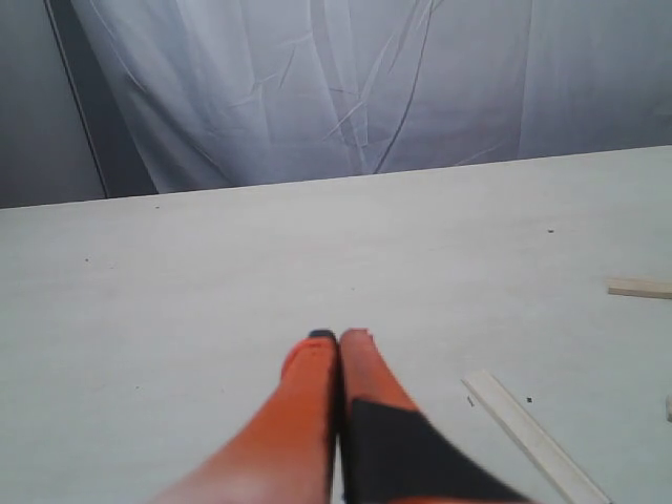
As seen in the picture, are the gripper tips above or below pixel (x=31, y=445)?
above
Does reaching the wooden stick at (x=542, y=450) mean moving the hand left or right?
right
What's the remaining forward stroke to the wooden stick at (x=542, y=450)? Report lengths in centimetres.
14.9
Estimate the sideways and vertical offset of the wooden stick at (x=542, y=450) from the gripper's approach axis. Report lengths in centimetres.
12.4 to the right and 16.6 down
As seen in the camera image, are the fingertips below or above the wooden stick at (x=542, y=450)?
above
